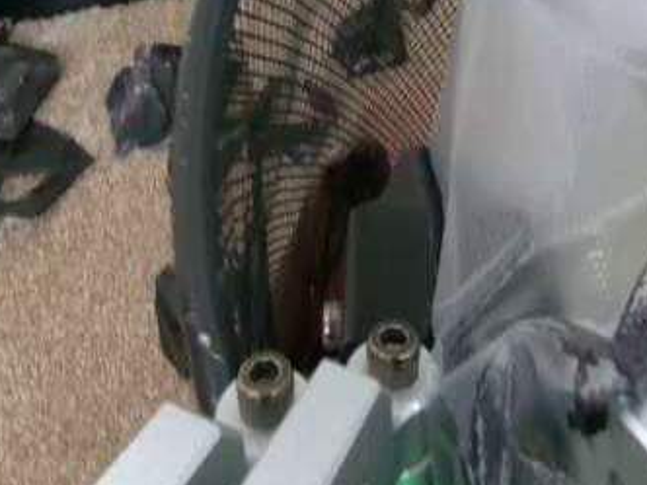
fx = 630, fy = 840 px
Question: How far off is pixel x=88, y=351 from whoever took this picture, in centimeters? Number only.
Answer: 37.1

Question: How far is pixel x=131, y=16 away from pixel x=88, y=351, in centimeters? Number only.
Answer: 18.7

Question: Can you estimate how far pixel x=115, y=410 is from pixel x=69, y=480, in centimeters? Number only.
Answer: 3.4

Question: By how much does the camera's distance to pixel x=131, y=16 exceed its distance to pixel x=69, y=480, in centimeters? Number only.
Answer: 11.0

